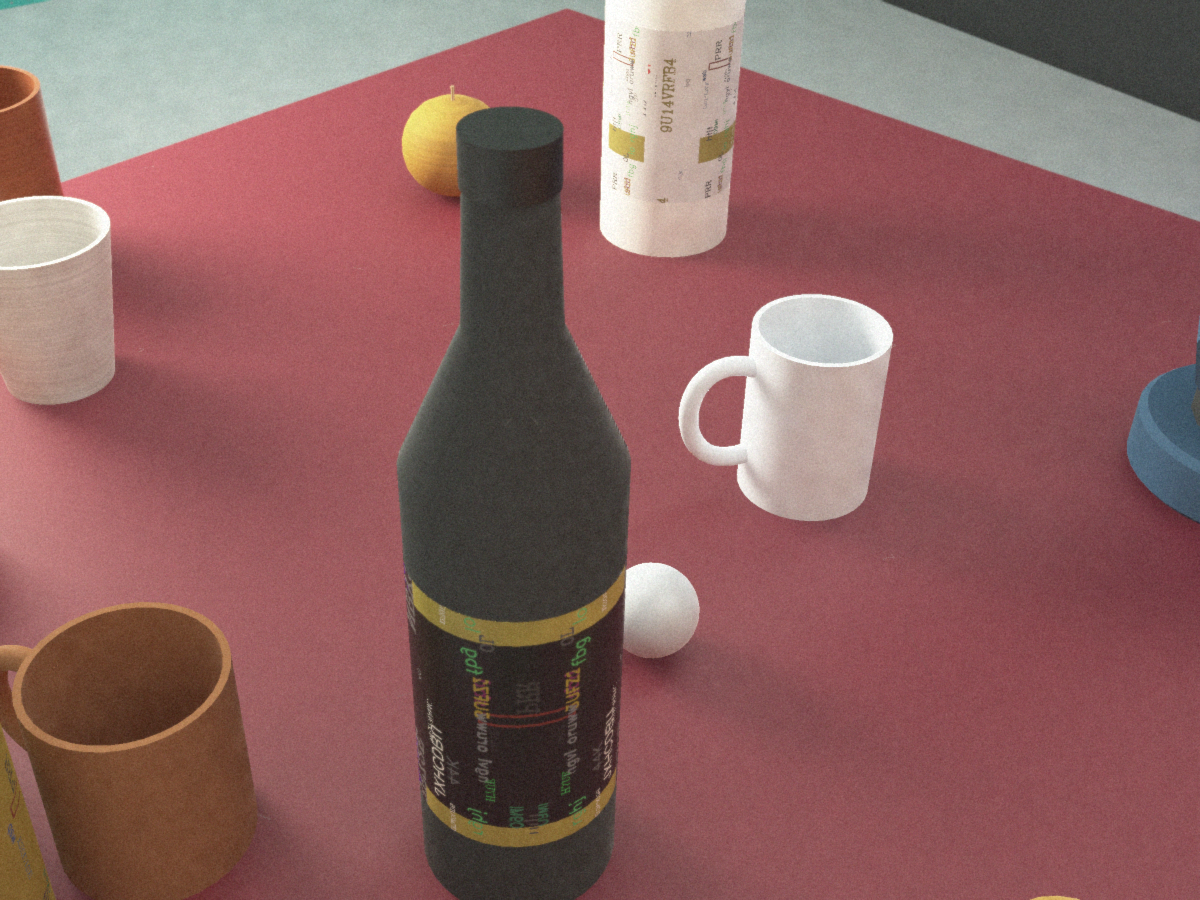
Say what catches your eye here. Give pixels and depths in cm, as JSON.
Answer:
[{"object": "mug", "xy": [802, 406], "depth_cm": 70.7}]

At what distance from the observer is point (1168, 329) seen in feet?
2.993

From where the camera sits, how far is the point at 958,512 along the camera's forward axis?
75.6 centimetres

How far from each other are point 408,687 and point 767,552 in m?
0.196

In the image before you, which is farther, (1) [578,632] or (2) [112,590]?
(2) [112,590]

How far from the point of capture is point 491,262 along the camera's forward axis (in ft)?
1.351

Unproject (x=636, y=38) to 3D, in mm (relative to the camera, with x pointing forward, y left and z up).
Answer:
(893, -23, 254)

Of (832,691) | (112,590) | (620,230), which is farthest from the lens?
(620,230)

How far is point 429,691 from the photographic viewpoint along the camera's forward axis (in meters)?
0.497

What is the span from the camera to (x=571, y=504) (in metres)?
0.443

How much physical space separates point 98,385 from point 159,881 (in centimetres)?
36.8

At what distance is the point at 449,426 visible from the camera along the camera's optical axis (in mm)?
439

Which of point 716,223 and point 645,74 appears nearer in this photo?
point 645,74

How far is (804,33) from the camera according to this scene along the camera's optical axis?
318.9 cm

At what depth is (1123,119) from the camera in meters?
2.842

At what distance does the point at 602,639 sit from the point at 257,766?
7.86 inches

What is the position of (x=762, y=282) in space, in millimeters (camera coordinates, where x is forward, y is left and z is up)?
(949, -107, 110)

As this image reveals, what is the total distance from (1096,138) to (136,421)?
7.783 feet
